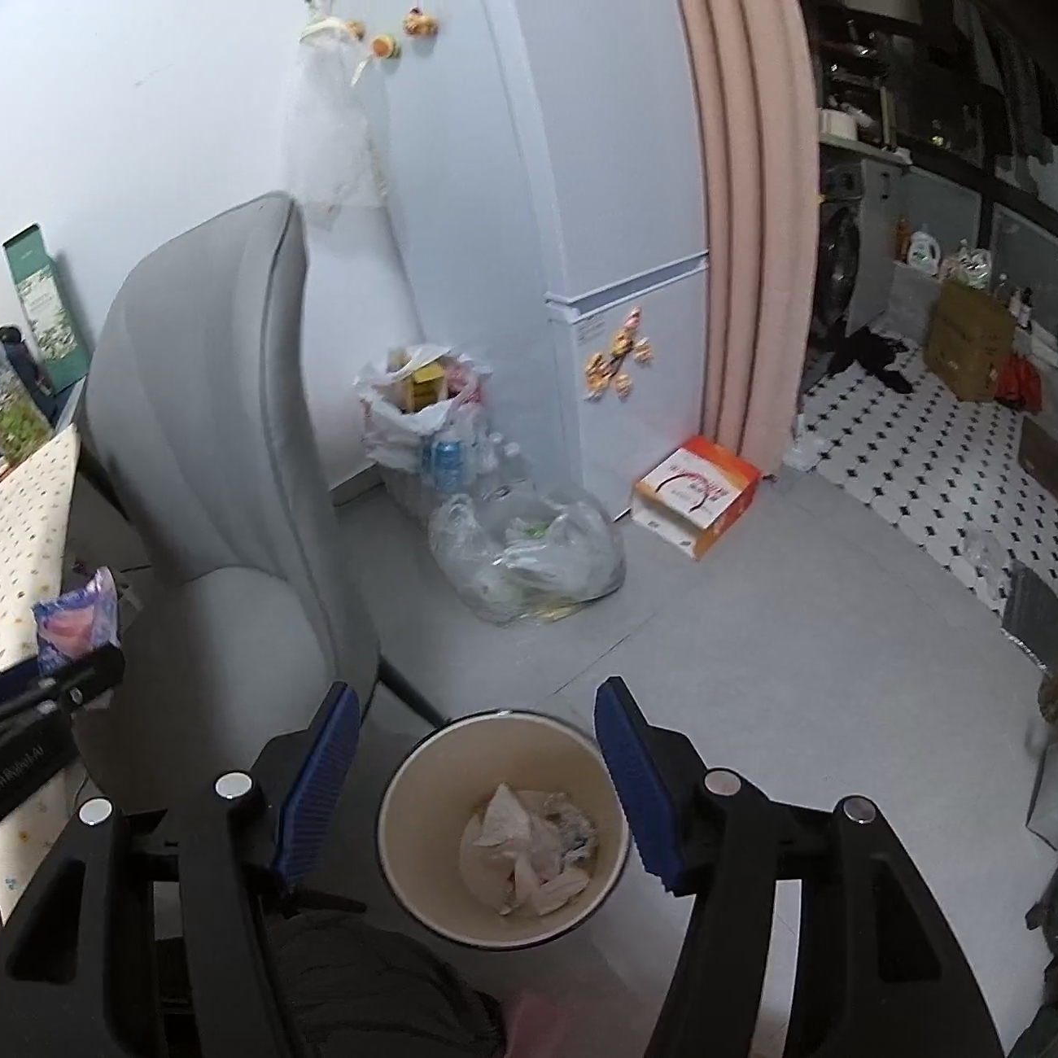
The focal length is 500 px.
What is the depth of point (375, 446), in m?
1.122
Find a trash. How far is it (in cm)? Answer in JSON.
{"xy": [517, 553], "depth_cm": 93.8}
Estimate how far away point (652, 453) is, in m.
1.101
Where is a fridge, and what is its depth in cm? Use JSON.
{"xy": [539, 133], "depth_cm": 51.4}
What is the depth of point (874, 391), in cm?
135.9
